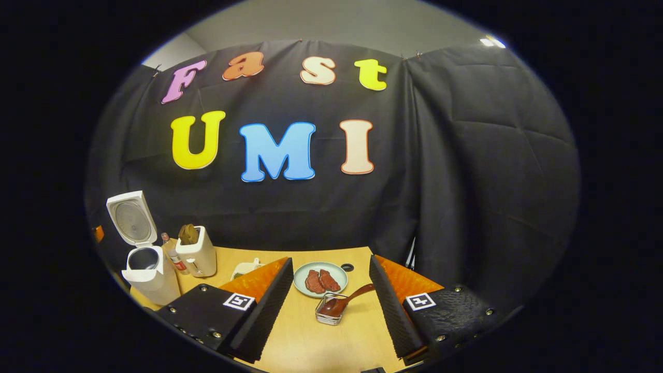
- estimated depth of the spot at (376, 73): 68.4 centimetres.
- the spot at (341, 86) or the spot at (196, 131) in front: The spot at (196, 131).
- estimated 3D distance, the spot at (376, 73) to the spot at (230, 118): 80.3 centimetres.
- straight-line distance the spot at (196, 131) to the spot at (260, 109): 32.8 centimetres.
- the spot at (451, 104) depth (from camera): 49.9 centimetres.
- estimated 3D distance, the spot at (238, 267) to the spot at (341, 86): 103.5 centimetres.
